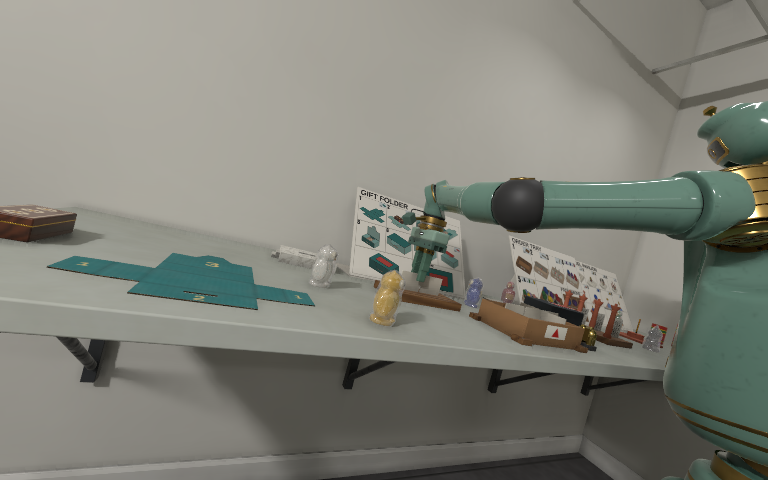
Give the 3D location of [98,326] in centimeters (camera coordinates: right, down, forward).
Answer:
(-27.5, 8.3, 29.9)

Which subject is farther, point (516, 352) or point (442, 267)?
point (442, 267)

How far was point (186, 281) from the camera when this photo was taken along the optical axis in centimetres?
43.9

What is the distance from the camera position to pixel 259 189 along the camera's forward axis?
3.112 ft

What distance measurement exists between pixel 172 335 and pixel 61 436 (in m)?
0.916

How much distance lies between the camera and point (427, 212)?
77.6 cm

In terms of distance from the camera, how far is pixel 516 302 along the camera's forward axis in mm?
1200

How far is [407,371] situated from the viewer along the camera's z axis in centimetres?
127.0

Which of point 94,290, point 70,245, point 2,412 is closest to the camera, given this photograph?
point 94,290

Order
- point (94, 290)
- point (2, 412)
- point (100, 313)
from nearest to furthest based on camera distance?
1. point (100, 313)
2. point (94, 290)
3. point (2, 412)

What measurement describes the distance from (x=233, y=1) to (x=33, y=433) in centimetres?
125.9

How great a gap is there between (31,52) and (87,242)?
0.583 m

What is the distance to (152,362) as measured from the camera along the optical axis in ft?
2.929

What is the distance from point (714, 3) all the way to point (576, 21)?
1.130 metres

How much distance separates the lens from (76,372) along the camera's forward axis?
0.824 m

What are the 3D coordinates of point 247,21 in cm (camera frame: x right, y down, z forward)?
(-38.5, -61.7, 87.7)

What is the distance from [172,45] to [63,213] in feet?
1.845

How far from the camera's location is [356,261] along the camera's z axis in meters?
0.897

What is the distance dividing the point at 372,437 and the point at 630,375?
937 millimetres

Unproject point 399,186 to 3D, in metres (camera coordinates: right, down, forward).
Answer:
(0.057, -0.197, 1.143)

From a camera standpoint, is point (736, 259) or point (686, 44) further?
point (686, 44)

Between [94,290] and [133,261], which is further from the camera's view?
[133,261]

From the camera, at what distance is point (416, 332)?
0.510 m
